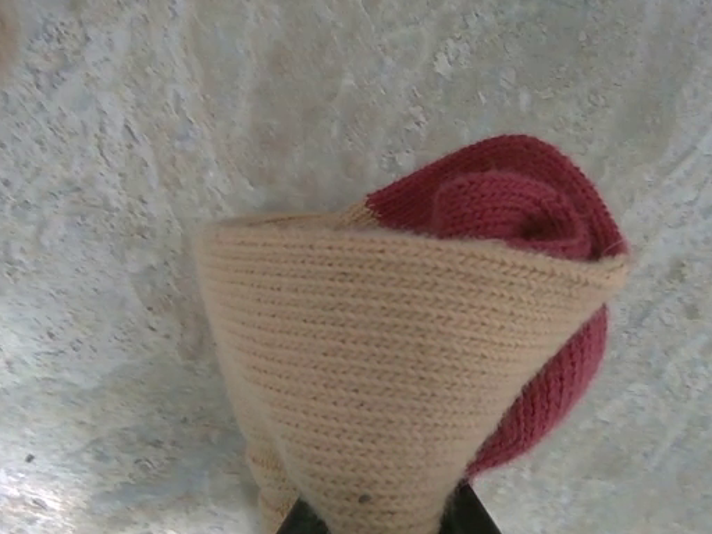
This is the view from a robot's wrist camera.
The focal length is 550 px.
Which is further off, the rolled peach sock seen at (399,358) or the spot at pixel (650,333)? The spot at pixel (650,333), by depth.
